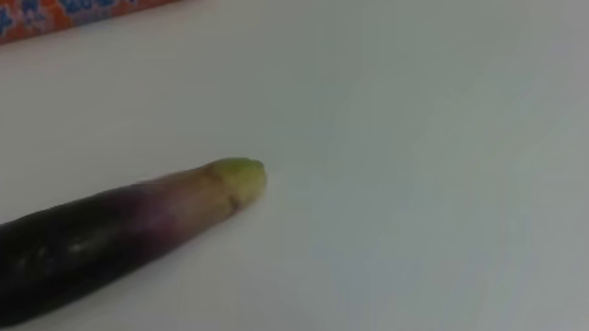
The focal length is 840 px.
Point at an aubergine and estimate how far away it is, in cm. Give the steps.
Position in the image: (41, 261)
Edge pixels: (94, 195), (122, 275)
Size in the image = sqrt((122 - 94)^2 + (275 - 195)^2) = 85 px
Actual size: about 4.0 cm
Depth = focal length * actual size / size in the image = 840 * 4.0 / 85 = 39.5 cm
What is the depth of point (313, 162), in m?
0.455
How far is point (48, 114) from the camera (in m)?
0.472
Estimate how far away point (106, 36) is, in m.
0.506
